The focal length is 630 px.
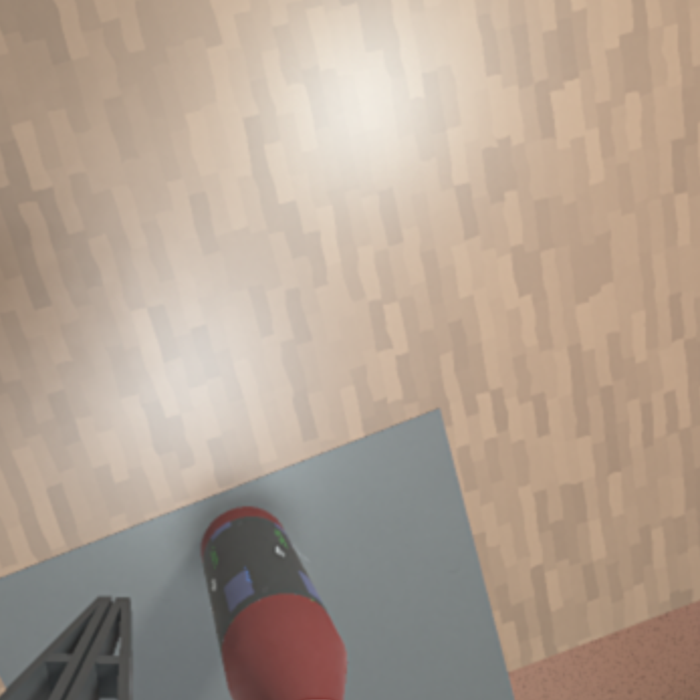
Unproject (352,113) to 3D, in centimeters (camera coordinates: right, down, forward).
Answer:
(-0.1, -12.6, 35.3)

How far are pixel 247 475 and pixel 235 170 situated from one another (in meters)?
0.171

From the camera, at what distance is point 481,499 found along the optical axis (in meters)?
0.416

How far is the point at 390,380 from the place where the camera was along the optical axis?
1.258 ft

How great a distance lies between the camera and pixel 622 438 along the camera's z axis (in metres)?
0.443

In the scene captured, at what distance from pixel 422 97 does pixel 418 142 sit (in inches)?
0.90

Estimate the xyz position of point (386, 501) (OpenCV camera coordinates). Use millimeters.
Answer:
(22, 95, 394)

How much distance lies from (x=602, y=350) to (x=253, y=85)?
267 millimetres

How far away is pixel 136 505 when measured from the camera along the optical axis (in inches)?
13.55

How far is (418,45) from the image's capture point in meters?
0.359

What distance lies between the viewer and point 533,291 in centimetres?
40.5

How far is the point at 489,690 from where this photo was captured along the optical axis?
1.451ft

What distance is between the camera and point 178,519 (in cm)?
35.2
